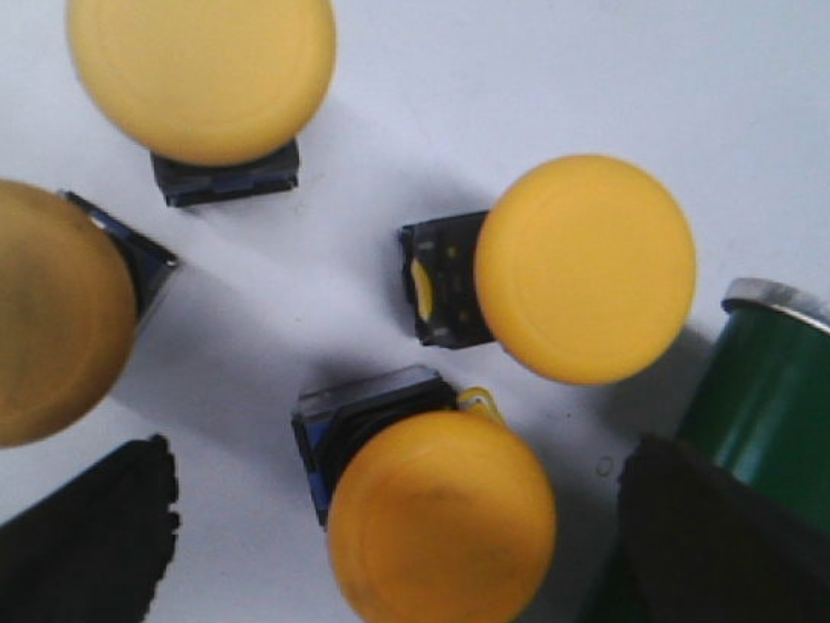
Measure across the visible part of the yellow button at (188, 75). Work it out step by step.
True size: about 3.6 cm
Endpoints: (80, 75), (330, 75)
Size in the image = 330 - 80 = 250 px
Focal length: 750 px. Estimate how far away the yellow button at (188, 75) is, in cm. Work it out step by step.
Distance from the camera = focal length * true size / size in the image = 750 * 3.6 / 250 = 10.8 cm
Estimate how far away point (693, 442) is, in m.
0.144
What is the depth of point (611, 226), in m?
0.124
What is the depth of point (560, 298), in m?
0.123
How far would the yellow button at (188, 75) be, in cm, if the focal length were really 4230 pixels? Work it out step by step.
Distance from the camera = focal length * true size / size in the image = 4230 * 3.6 / 250 = 60.9 cm
